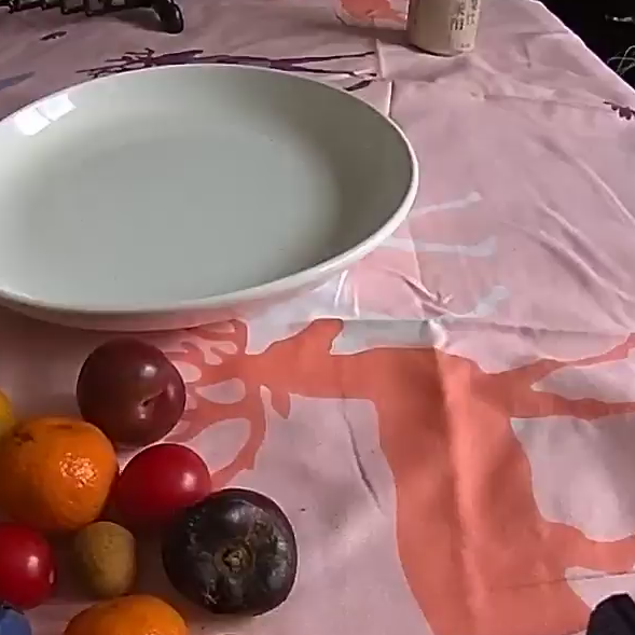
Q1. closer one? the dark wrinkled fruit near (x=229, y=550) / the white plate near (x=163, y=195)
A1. The dark wrinkled fruit is in front.

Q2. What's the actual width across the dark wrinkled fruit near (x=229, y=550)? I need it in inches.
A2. It's about 1.6 in across.

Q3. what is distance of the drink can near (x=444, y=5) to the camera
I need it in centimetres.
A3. Depth: 48.6 cm.

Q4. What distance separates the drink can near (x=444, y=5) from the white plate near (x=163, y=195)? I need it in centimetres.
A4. That's roughly 33.5 cm.

